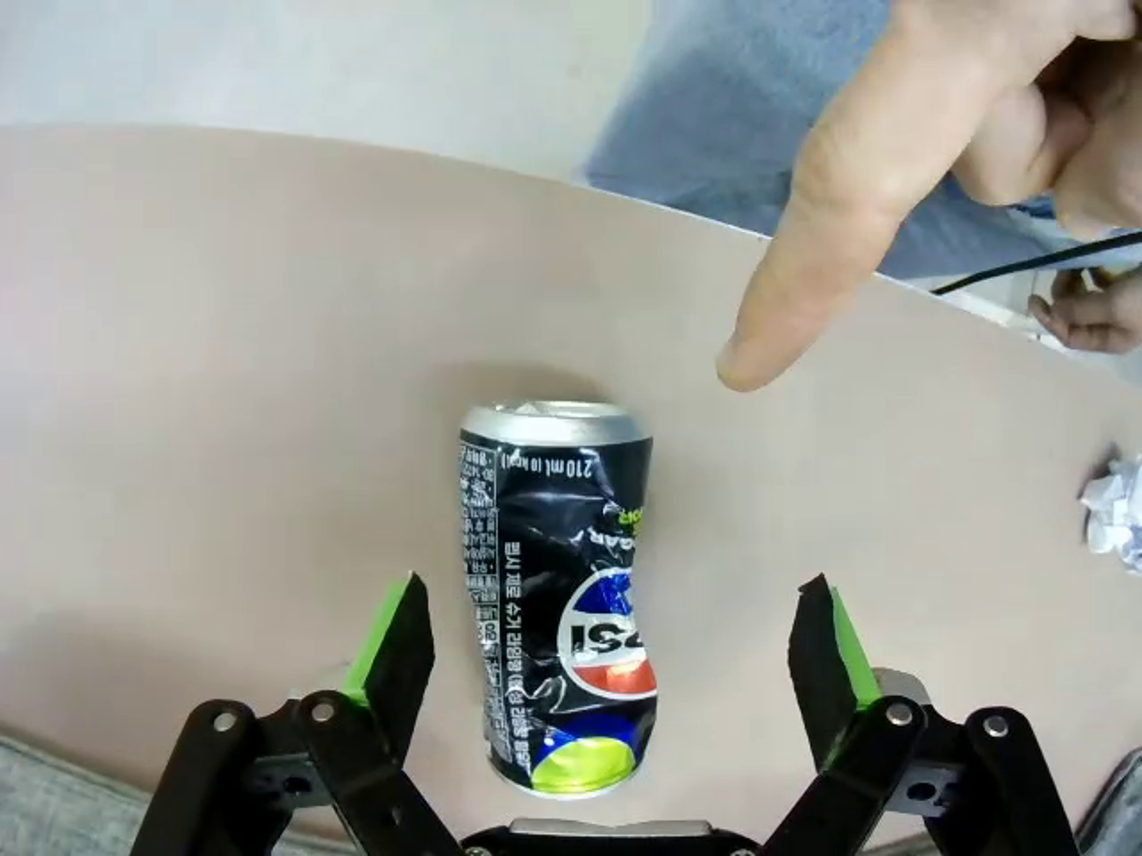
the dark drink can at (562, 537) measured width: 4 centimetres.
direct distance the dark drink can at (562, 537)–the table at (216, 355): 12 centimetres.
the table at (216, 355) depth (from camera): 18 centimetres.
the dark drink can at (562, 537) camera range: 16 centimetres.
